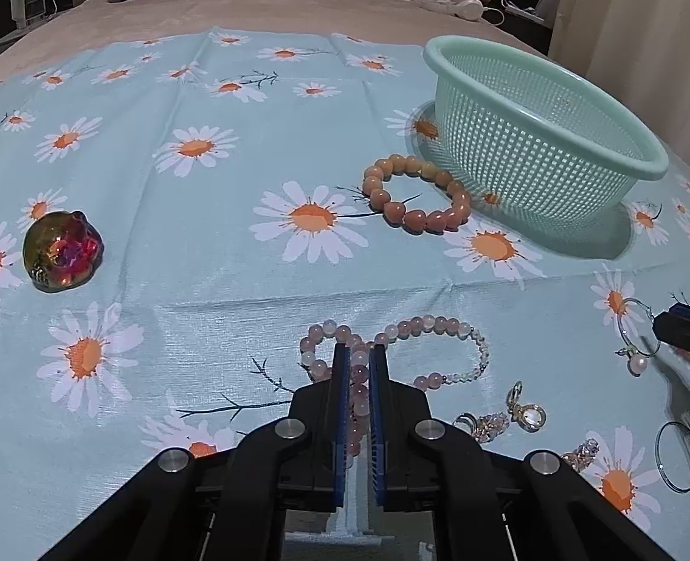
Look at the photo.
The real-world distance between the point at (x=411, y=114) and the point at (x=162, y=333) is approximately 27 centimetres.
From the point at (x=45, y=376) to the point at (x=425, y=361) it is 16 centimetres.
From the viewpoint of this photo, the point at (x=411, y=114) is 30 centimetres away.
